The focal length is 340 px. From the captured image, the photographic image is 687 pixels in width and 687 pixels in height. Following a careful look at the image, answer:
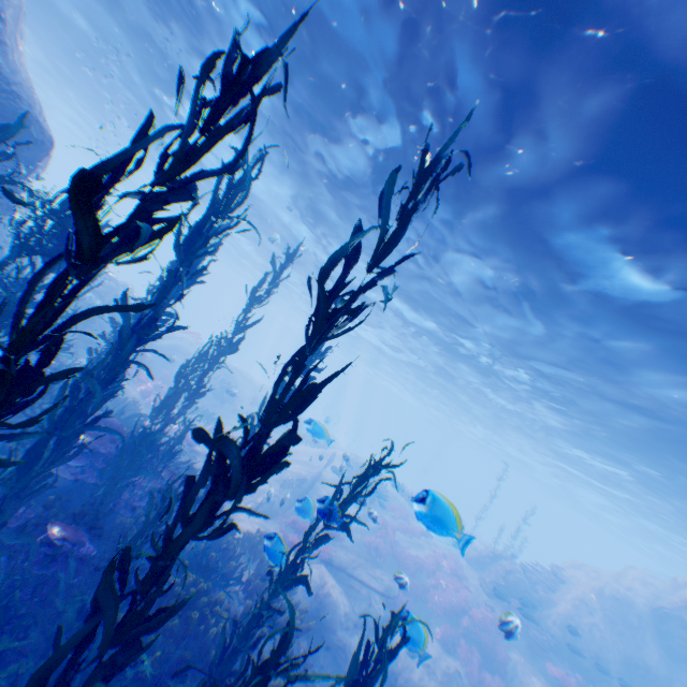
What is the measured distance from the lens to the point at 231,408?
26344mm

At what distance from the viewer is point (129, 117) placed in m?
21.8

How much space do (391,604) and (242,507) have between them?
55.3ft

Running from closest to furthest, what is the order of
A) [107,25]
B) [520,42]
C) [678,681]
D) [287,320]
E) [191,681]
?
1. [191,681]
2. [520,42]
3. [107,25]
4. [678,681]
5. [287,320]

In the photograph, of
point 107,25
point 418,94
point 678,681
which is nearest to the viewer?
point 418,94

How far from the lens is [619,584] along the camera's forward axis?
19953 mm

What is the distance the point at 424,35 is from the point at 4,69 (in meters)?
9.24

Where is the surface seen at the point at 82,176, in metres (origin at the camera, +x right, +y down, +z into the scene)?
(-1.43, -0.92, 1.89)

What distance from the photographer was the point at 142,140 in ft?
8.34

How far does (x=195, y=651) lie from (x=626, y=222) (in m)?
11.9

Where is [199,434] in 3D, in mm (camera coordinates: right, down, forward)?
(-1225, 769, 2914)

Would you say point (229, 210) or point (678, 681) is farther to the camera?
point (678, 681)

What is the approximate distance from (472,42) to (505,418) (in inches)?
1136

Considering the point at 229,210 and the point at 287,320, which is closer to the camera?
the point at 229,210

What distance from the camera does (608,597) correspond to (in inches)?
722

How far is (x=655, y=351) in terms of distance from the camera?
10.6 metres

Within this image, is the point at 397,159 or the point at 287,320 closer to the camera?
the point at 397,159

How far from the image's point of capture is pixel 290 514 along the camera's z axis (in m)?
16.7

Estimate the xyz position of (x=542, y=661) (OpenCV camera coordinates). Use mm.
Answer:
(9121, 14579, 15734)

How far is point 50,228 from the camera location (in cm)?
523

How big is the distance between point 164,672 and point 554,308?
1372 centimetres

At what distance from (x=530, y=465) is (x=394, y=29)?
4754cm

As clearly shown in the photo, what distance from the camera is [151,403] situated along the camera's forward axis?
55.0 ft
